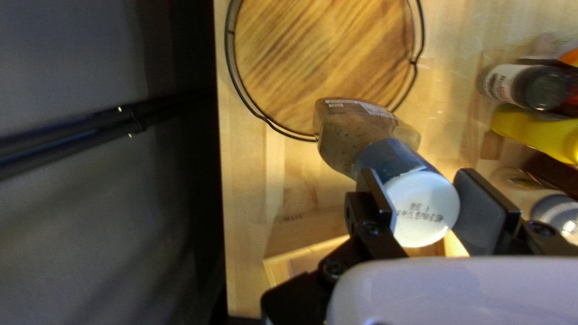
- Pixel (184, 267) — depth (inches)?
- 28.9 inches
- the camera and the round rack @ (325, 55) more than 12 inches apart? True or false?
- True
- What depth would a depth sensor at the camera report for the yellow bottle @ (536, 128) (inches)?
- 13.8 inches
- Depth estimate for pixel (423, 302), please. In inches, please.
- 2.7 inches
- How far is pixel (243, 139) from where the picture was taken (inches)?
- 19.2 inches
